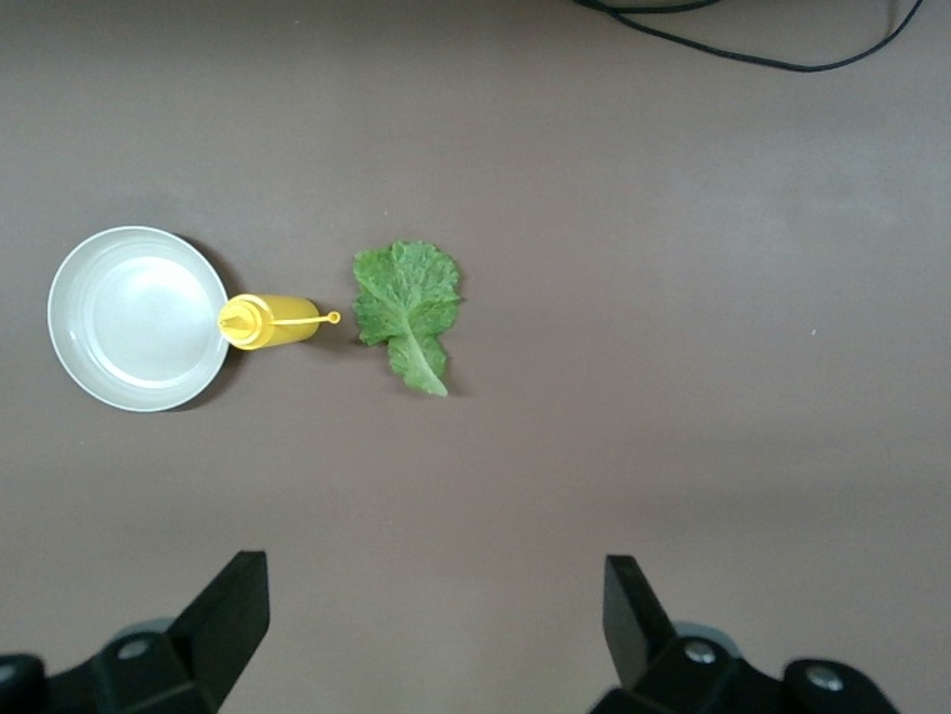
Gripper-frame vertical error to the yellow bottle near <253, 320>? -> up by 5.5cm
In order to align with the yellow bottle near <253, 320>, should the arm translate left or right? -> left
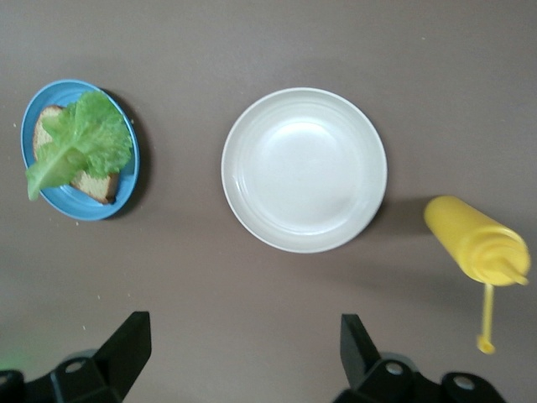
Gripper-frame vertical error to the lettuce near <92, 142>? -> up by 10.9cm
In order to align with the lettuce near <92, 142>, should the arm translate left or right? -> left
